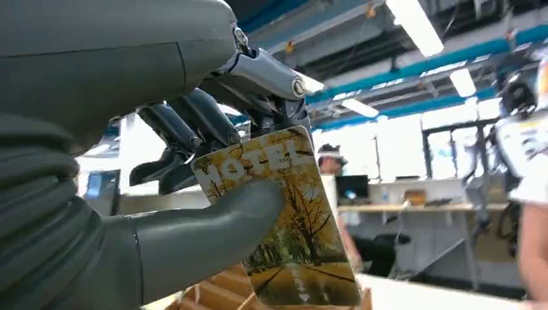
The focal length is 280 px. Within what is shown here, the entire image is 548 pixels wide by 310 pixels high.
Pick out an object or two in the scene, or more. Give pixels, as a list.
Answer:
- card (285, 220)

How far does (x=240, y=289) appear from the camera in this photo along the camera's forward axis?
314 millimetres
